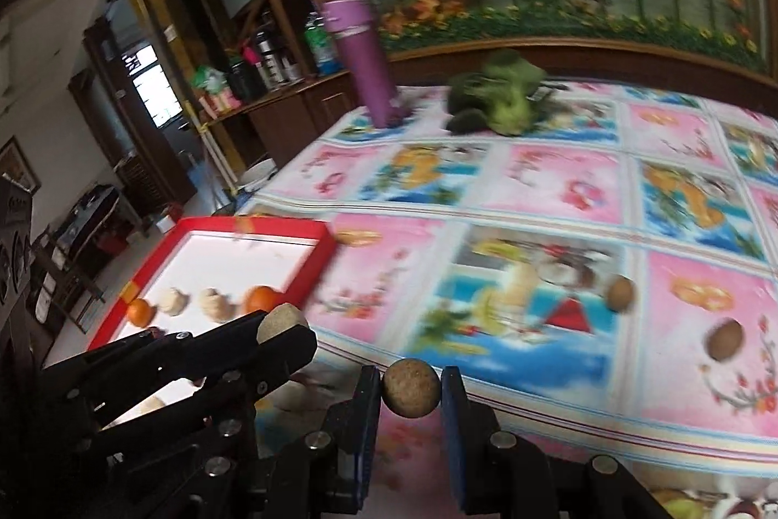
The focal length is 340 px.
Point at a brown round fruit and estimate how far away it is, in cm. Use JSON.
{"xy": [412, 392], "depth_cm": 11.1}
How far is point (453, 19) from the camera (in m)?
0.942
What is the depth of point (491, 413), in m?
0.090
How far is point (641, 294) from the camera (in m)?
0.178
